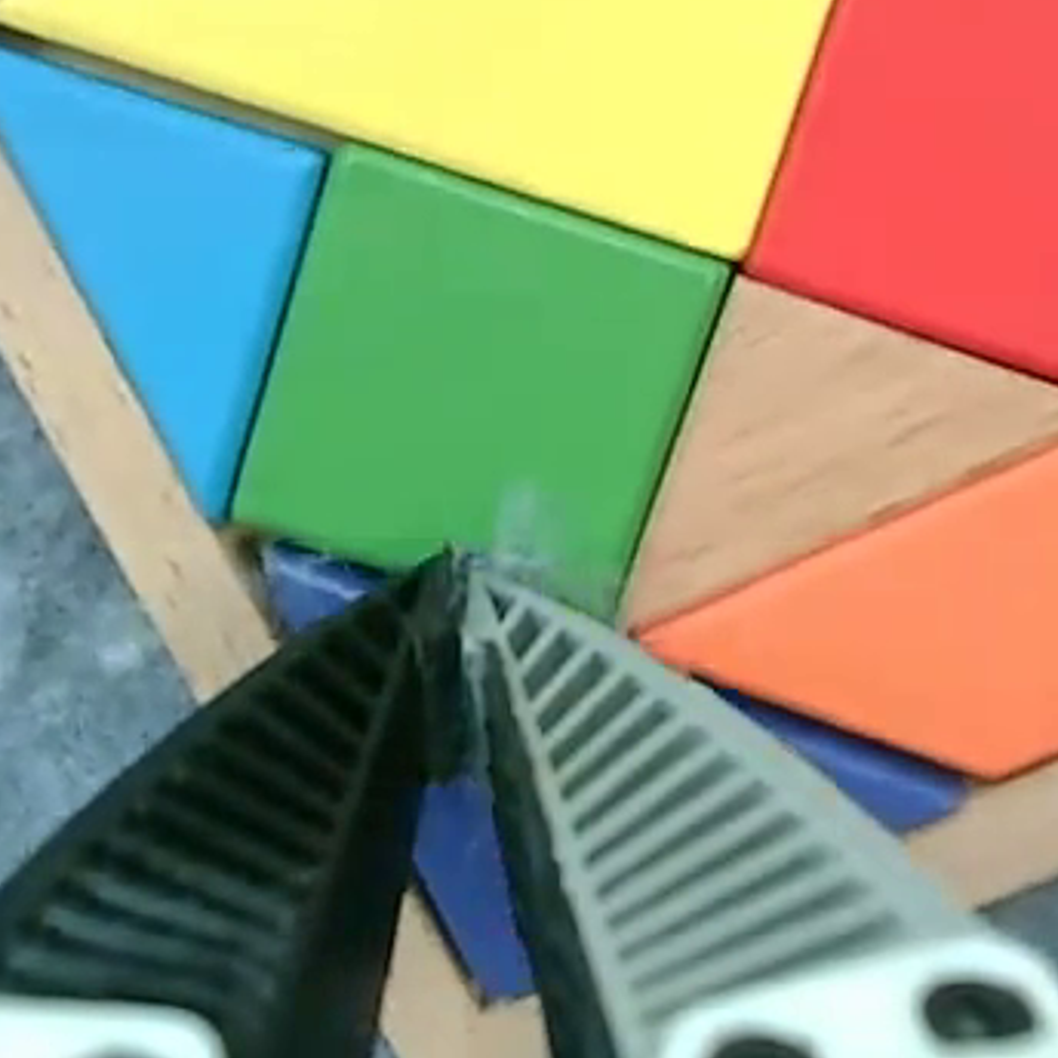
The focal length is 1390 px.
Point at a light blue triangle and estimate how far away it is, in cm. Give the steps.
Position in the image: (158, 226)
Edges: (77, 284), (319, 150)
Span in pixels = sqrt((319 - 77)**2 + (284 - 150)**2) = 277 px
Physical span ~ 2.5 cm
Depth = focal length * physical span / span in pixels = 1390 * 2.5 / 277 = 12.5 cm
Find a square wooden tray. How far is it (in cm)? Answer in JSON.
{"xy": [63, 349], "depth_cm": 12.5}
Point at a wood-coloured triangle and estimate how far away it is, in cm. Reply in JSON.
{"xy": [850, 444], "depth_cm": 11.9}
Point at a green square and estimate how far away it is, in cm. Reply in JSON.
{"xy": [469, 367], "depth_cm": 12.1}
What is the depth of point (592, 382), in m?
0.120
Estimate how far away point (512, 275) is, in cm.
11.9
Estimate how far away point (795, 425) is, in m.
0.119
